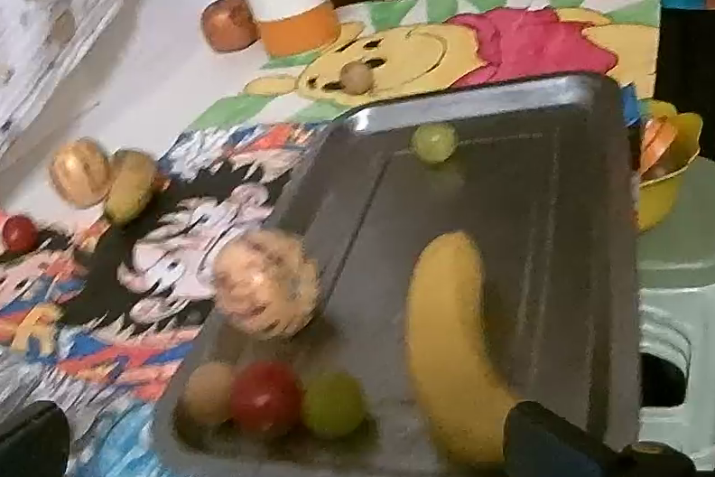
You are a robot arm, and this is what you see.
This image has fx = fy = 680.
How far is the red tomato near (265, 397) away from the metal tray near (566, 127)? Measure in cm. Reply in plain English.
The estimated distance from the metal tray near (566, 127) to the red tomato near (265, 397) is 24.6cm.
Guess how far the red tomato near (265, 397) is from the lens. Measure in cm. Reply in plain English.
Relative to the camera, the red tomato near (265, 397) sits at a depth of 27.1cm.
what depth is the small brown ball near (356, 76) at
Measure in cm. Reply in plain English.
Relative to the camera, the small brown ball near (356, 76) sits at a depth of 53.4cm.
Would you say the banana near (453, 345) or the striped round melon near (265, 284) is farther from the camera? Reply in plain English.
Looking at the banana near (453, 345) and the striped round melon near (265, 284), the one further back is the striped round melon.
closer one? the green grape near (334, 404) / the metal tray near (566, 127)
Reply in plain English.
The green grape near (334, 404) and the metal tray near (566, 127) differ in depth, and the closer of them is the green grape.
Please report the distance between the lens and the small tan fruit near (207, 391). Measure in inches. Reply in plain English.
The range from the camera to the small tan fruit near (207, 391) is 11.5in.
